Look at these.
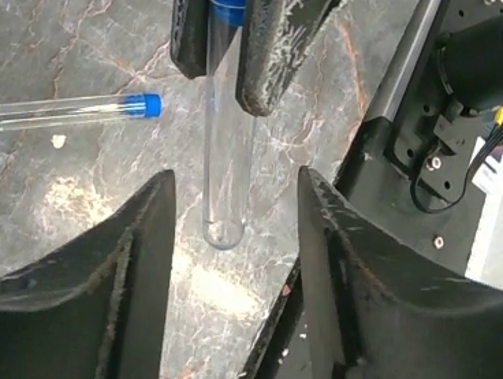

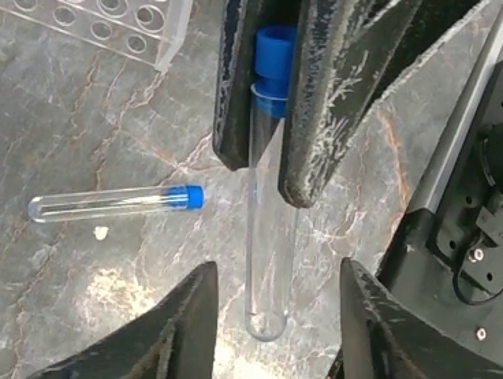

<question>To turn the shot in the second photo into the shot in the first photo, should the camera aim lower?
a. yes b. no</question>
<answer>a. yes</answer>
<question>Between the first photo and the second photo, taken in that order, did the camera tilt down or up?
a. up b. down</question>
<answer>a. up</answer>
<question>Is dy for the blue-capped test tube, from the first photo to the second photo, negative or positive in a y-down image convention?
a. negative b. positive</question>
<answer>b. positive</answer>
